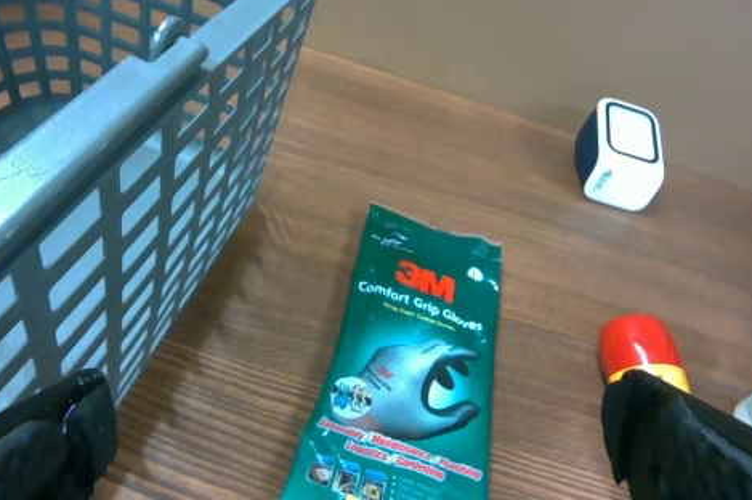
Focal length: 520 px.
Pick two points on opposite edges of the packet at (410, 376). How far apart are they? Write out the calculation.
True size ~ 12.4 cm
Opposite edges: (336, 353), (489, 400)
Size in pixels = sqrt((489 - 336)**2 + (400 - 353)**2) = 160 px
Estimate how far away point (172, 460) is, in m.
0.327
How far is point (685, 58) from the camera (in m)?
0.670
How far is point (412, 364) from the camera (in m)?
0.402
